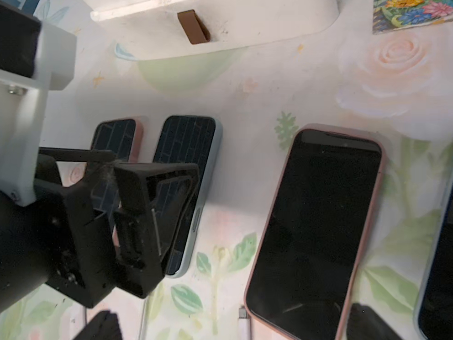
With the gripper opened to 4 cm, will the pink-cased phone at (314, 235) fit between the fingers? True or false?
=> False
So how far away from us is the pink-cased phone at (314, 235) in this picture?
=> 23.7 cm
